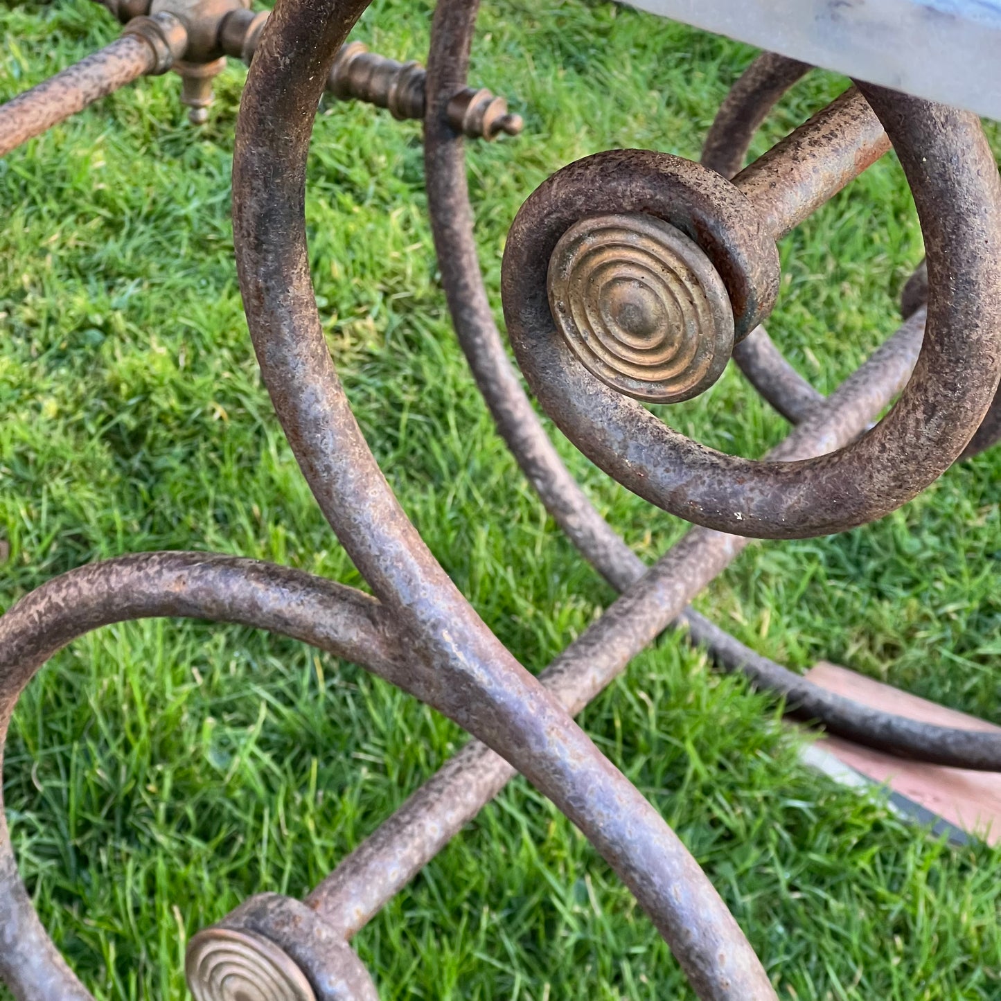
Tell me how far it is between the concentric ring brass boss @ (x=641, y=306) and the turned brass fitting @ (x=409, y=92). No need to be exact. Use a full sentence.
The vector from the concentric ring brass boss @ (x=641, y=306) to the turned brass fitting @ (x=409, y=92) has a length of 360 millimeters.

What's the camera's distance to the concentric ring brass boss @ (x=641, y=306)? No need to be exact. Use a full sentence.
The range from the camera to the concentric ring brass boss @ (x=641, y=306) is 604 millimeters.

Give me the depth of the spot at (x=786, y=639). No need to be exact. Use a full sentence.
The picture puts the spot at (x=786, y=639) at a depth of 1102 millimeters.

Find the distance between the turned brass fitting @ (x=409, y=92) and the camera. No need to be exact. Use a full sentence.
From where the picture was taken, the turned brass fitting @ (x=409, y=92) is about 929 millimeters away.

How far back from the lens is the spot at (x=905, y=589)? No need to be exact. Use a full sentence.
The camera sees the spot at (x=905, y=589) at a depth of 1161 millimeters.

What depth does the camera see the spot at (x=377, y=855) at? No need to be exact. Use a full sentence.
As far as I can tell, the spot at (x=377, y=855) is 750 millimeters from the camera.

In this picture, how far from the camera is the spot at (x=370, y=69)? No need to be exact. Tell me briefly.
The spot at (x=370, y=69) is at a depth of 929 millimeters.

